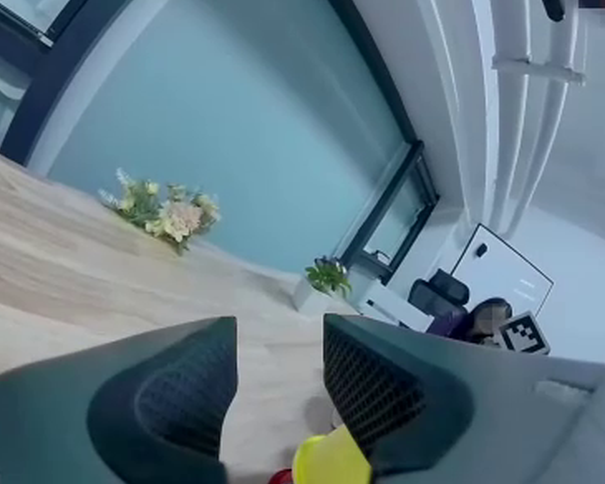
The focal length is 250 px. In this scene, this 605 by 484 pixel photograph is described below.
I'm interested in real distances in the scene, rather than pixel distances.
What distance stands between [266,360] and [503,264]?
2507 millimetres

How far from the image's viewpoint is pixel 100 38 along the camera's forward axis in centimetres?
39.0

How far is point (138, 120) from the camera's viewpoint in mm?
608

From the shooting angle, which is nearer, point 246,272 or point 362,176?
point 246,272

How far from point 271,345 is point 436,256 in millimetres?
2235

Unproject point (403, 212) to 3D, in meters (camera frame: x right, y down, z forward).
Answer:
(0.894, -0.236, 2.123)

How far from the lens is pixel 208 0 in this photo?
1.687 feet

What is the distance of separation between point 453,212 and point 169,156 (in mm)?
2407

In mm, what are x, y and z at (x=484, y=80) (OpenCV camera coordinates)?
(973, -786, 963)

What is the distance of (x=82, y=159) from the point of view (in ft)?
1.838

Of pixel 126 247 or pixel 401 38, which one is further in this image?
pixel 401 38

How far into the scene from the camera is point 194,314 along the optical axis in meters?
0.325

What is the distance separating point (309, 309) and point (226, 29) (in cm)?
87.8

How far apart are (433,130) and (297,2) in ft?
3.603

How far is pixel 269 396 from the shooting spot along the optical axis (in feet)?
0.910

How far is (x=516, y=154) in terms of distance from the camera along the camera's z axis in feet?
4.396

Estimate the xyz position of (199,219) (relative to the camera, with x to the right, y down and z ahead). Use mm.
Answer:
(-207, -41, 478)

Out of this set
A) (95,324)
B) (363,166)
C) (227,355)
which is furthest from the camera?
(363,166)

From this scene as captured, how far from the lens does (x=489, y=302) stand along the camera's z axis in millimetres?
1255

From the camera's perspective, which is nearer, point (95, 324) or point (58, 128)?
point (95, 324)

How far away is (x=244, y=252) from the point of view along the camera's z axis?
3.822 feet

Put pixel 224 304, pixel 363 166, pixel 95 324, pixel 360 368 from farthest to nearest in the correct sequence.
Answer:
pixel 363 166 > pixel 224 304 > pixel 95 324 > pixel 360 368

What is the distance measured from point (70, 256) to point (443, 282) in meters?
2.072
